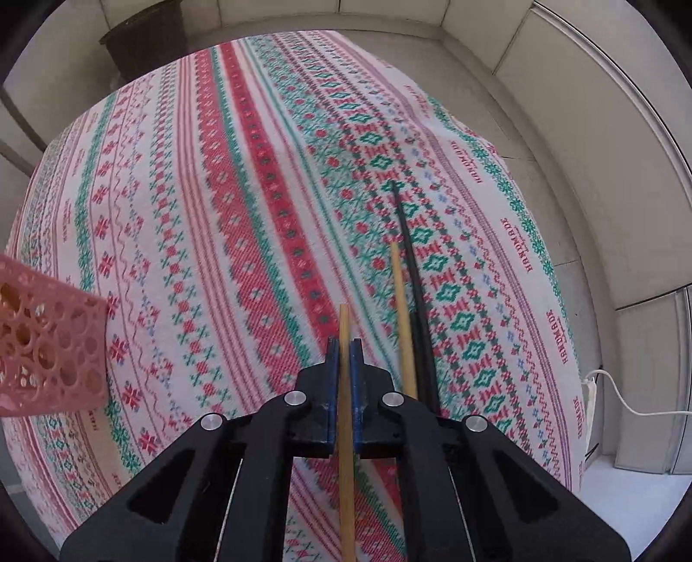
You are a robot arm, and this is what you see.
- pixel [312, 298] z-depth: 0.132 meters
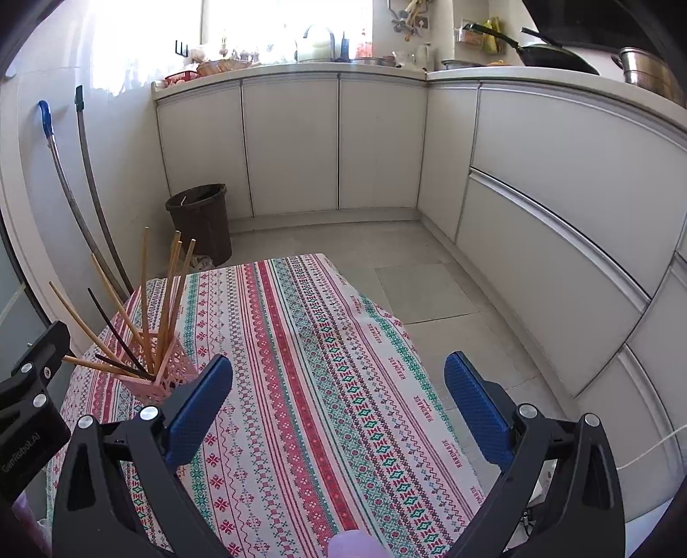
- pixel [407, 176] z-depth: 1.168 meters
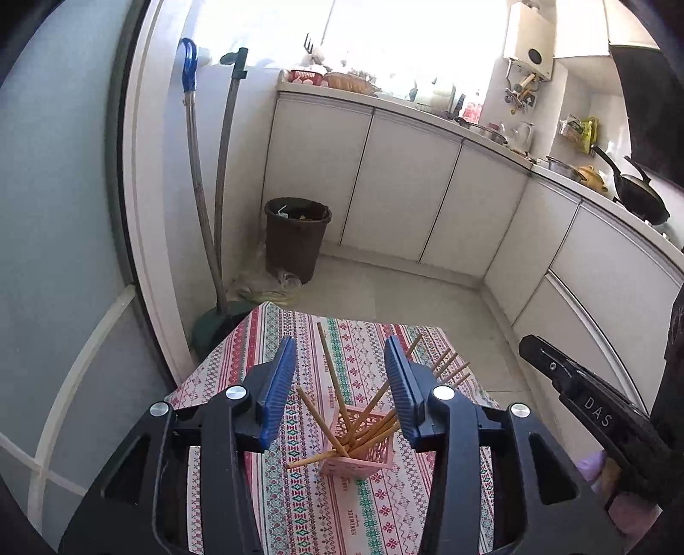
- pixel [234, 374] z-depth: 0.406 meters
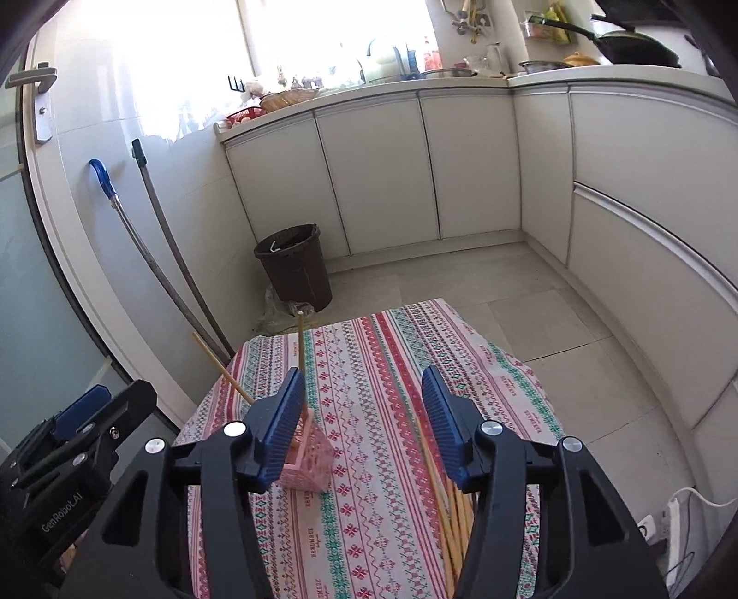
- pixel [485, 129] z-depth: 0.905 meters
